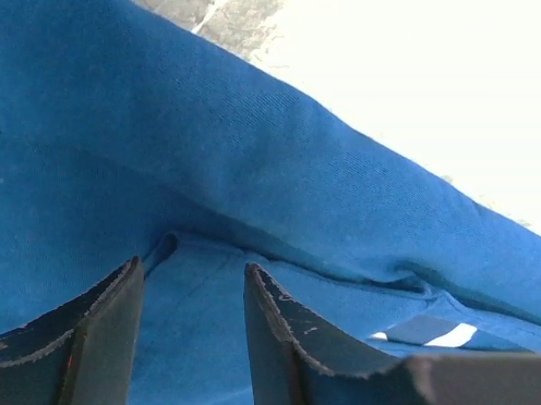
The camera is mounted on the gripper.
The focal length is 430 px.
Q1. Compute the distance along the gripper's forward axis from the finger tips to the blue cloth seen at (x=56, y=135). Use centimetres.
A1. About 1.7 cm, forward only.

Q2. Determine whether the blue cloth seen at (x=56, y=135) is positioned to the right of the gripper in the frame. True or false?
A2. false

